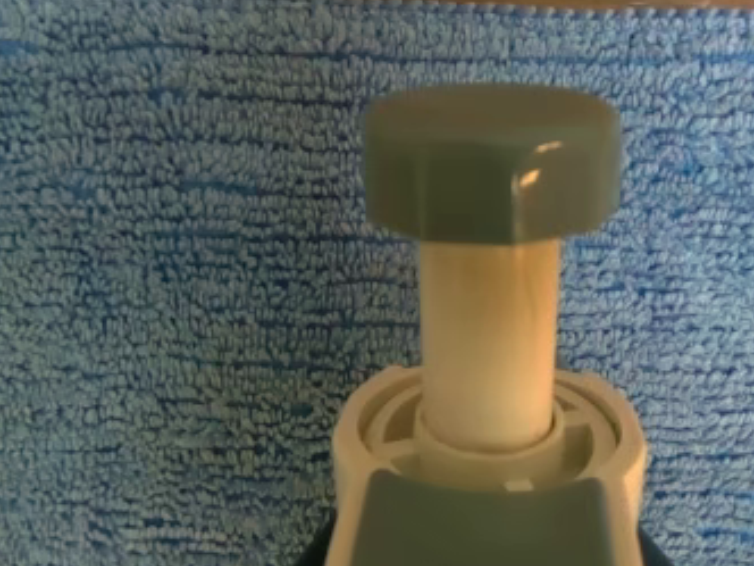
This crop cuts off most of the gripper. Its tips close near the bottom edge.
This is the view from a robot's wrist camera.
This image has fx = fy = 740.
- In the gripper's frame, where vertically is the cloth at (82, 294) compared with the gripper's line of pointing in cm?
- up: 1.8 cm
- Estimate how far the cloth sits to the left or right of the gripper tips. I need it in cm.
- left: 6.4 cm
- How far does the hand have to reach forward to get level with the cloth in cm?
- 3.1 cm
